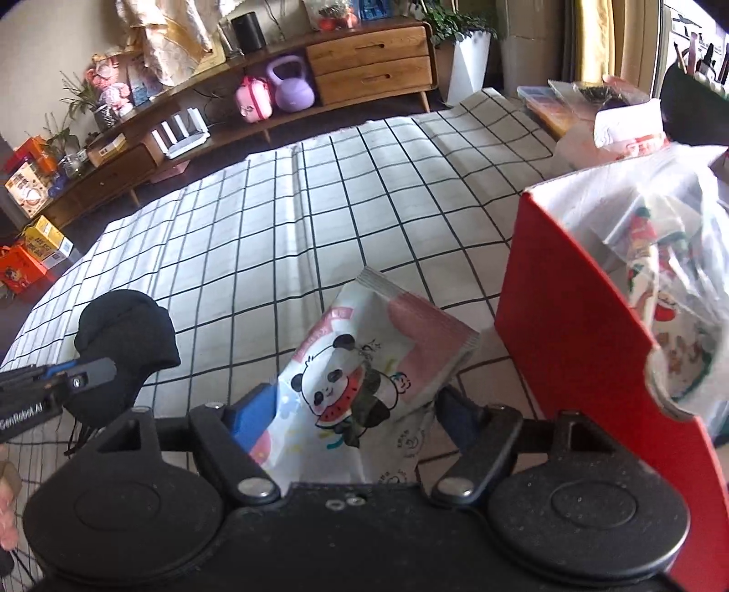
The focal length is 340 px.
Please tell me whether the point at 621,197 or the point at 256,215 is farther from the camera. Reply in plain English.
=> The point at 256,215 is deeper.
which one is more distant the point at 482,301 or the point at 510,395
Reply in plain English.
=> It's the point at 482,301.
Quick one: depth of the point at 461,84, in cm? Roughly is fine. Reply in plain English.
=> It's 125 cm away.
From where this photo was taken, how far away is the point at 438,80, in cm? Roughly is fine. Reply in plain English.
=> I'd say 127 cm.
